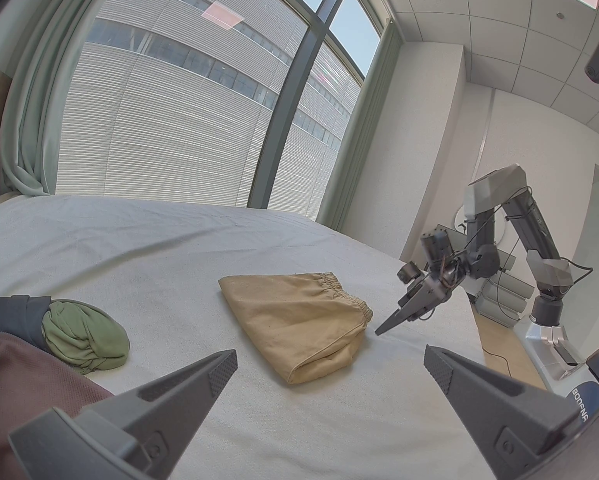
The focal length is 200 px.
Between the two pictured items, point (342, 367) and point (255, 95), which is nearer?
point (342, 367)

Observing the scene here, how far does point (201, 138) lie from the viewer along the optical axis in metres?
1.137

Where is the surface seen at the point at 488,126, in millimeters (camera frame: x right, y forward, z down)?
(2491, 1789, -1619)

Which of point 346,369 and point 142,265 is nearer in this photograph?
point 346,369

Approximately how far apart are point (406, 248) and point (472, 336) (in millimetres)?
1708

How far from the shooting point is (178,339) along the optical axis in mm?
255

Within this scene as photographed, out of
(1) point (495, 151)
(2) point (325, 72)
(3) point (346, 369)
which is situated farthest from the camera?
(1) point (495, 151)

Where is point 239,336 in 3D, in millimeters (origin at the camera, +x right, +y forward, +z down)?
(-99, 298, 152)

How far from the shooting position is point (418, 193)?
1.816m

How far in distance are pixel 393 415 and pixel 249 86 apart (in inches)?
67.20

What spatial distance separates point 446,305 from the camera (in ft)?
2.047

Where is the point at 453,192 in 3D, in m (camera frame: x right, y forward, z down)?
(2.011, 2.161, -0.668)

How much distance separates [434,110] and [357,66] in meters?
0.959

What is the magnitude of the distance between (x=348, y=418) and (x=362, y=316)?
0.203m

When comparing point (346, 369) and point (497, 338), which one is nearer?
point (346, 369)

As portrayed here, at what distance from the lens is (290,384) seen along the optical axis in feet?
0.778

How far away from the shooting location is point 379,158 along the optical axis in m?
2.042

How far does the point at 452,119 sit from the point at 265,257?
8.806 feet

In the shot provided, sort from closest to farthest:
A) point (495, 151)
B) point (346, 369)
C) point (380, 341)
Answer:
point (346, 369) → point (380, 341) → point (495, 151)

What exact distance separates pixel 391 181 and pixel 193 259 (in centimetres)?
206.4

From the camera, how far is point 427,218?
2.368 meters

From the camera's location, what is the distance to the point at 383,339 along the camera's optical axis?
37.7 cm

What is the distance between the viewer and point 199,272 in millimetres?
438
